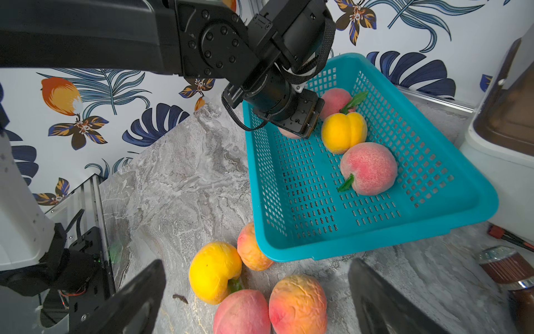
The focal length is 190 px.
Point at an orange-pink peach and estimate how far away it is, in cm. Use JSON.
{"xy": [298, 303], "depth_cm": 21.7}
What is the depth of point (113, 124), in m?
0.558
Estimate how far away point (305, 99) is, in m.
0.259
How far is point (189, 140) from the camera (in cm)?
55.3
